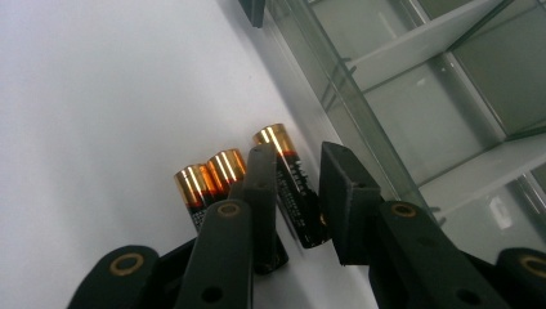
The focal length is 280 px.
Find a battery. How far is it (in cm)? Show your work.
Location: (298, 196)
Opposite edges: (264, 128), (318, 243)
Span in pixels = sqrt((318 - 264)**2 + (243 - 128)**2) = 127 px
True span ~ 4.6 cm
Depth = focal length * true span / span in pixels = 280 * 4.6 / 127 = 10.1 cm
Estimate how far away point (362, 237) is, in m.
0.074
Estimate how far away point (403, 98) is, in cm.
12.3
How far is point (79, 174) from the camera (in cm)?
12.3
